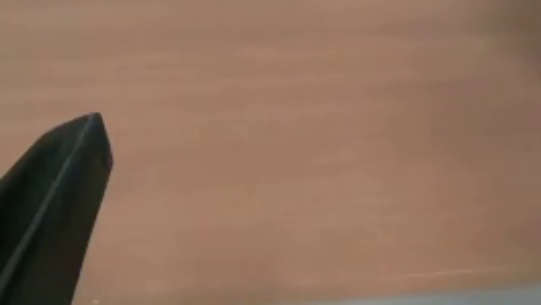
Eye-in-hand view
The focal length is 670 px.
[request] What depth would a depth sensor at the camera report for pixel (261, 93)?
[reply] 19.3 inches
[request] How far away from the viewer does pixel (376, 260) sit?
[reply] 14.7 inches
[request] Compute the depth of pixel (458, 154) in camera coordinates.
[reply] 17.0 inches
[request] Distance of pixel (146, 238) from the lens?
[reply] 15.6 inches
